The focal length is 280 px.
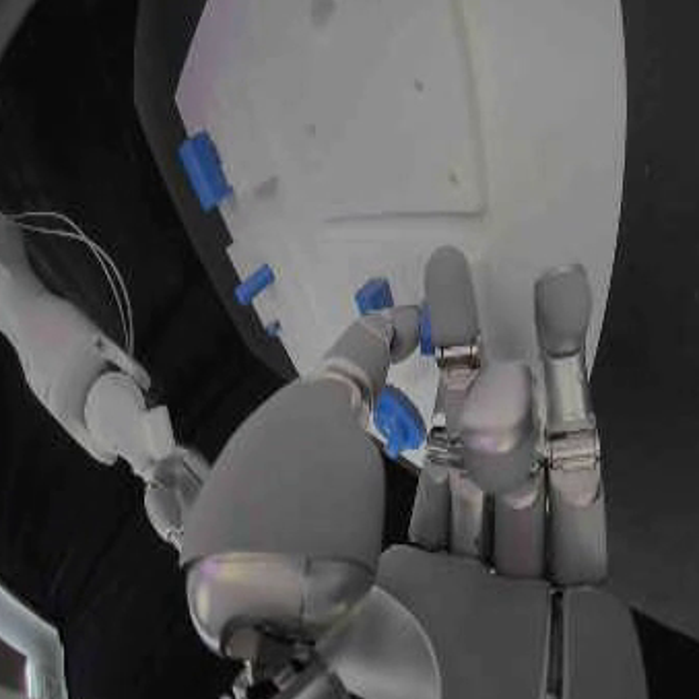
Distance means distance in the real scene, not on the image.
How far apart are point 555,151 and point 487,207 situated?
0.105 ft

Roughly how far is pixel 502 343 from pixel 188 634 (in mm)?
1092

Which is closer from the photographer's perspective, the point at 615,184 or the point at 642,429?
the point at 615,184

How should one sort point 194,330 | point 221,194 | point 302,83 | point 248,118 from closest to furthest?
1. point 302,83
2. point 248,118
3. point 221,194
4. point 194,330

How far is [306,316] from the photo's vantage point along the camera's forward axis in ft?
0.906

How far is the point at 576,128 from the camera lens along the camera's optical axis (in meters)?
0.059

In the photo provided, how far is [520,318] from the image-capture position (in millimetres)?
107

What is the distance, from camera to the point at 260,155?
17.8 cm

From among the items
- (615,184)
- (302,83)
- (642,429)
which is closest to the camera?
(615,184)

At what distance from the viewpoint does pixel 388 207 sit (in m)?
0.124

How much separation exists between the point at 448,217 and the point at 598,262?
0.203 ft

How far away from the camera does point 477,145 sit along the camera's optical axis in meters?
0.084

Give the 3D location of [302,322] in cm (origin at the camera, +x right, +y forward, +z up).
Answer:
(-4.9, 29.0, 2.2)

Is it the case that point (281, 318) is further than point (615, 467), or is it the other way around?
point (281, 318)

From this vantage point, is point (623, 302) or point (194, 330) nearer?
point (623, 302)

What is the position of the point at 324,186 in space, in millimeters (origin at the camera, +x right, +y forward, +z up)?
(-16, 150, 73)

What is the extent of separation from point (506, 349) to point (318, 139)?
128 mm

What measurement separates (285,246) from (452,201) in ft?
0.526

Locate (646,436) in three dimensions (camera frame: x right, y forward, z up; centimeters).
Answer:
(14.0, 8.1, -3.0)

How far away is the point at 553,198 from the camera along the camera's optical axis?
0.246 feet

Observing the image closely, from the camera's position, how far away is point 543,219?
0.081 meters

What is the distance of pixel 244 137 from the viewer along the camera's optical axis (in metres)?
0.179

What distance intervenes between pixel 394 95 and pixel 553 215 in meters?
0.069
